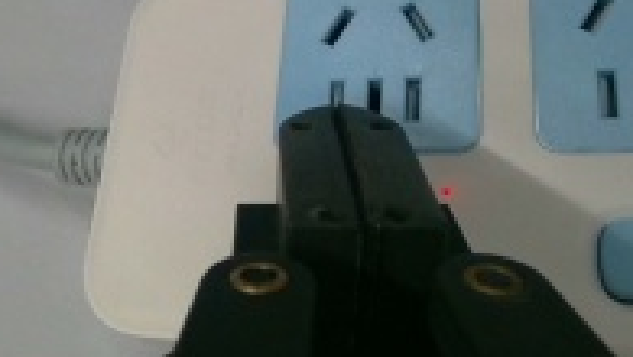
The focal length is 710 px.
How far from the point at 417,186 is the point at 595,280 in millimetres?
38

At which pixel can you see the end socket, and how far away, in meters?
[384,30], 0.120 meters

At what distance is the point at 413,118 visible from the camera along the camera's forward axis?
117mm

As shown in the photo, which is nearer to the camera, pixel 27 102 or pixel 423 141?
pixel 423 141

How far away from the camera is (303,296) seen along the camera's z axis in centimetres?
6.7

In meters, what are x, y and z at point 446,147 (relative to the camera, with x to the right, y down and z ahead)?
(0.020, -0.005, 0.112)

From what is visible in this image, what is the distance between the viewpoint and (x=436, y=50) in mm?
117

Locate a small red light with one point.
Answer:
(449, 193)

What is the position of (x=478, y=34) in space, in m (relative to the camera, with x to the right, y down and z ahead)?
(0.026, -0.024, 0.116)

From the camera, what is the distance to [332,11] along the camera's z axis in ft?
0.41

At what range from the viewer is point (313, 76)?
0.12 m

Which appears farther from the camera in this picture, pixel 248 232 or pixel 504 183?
pixel 504 183

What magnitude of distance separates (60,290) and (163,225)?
0.156 ft

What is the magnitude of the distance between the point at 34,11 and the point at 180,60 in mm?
74

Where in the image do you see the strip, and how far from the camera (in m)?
(202, 124), 0.124 m

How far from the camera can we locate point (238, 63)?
126mm

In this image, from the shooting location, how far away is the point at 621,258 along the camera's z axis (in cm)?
10.2

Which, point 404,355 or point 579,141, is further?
point 579,141

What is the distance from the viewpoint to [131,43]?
0.436ft

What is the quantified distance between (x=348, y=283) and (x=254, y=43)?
0.06 metres
